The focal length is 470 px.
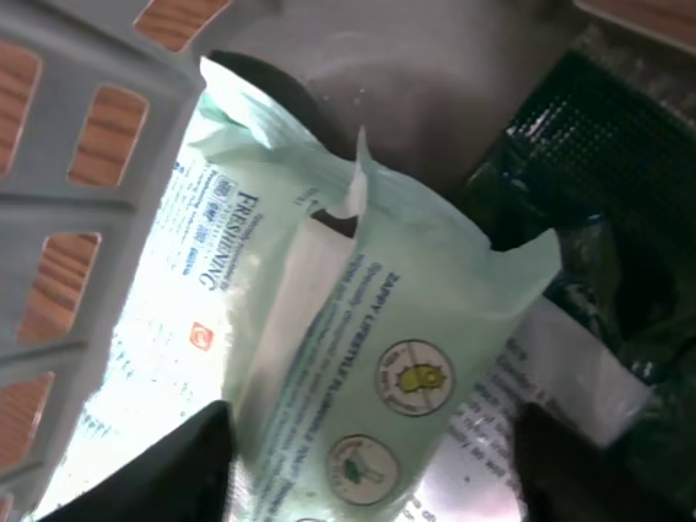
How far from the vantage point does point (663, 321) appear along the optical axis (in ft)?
0.278

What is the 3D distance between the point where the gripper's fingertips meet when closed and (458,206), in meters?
0.049

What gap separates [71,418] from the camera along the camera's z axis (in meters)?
0.116

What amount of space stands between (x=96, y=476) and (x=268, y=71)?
3.83 inches

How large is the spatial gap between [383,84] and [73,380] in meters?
0.100

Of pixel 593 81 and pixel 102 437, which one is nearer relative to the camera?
pixel 593 81

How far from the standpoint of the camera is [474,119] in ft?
0.311

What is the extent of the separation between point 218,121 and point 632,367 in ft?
0.319

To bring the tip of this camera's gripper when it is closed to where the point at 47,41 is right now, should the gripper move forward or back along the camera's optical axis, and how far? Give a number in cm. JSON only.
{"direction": "back", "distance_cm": 2.0}

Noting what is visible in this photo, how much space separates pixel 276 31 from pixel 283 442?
83mm

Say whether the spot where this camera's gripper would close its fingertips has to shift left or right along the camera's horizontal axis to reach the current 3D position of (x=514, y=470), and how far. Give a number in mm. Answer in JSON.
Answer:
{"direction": "right", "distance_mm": 30}

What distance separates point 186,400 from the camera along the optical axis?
0.097m

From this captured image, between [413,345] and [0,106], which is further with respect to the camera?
[0,106]

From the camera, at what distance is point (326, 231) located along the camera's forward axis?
8.6 cm

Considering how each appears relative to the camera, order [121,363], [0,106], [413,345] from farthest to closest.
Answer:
[0,106] > [121,363] > [413,345]

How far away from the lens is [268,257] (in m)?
0.089

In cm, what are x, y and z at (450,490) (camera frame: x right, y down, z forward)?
(2.1, 4.7, 9.6)

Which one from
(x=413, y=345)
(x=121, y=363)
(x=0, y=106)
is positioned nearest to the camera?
(x=413, y=345)

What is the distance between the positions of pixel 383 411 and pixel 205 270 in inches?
1.73

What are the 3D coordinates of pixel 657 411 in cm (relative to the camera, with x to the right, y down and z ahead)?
(5.9, 2.9, 8.7)

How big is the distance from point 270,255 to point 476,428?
55 millimetres

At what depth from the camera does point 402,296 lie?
0.080m

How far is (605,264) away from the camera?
87mm

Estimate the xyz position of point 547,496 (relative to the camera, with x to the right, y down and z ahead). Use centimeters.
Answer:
(3.4, 4.0, 7.9)

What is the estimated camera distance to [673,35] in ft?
0.230

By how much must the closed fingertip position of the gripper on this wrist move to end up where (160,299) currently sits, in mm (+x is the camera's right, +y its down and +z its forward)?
(-43, -26, 4)
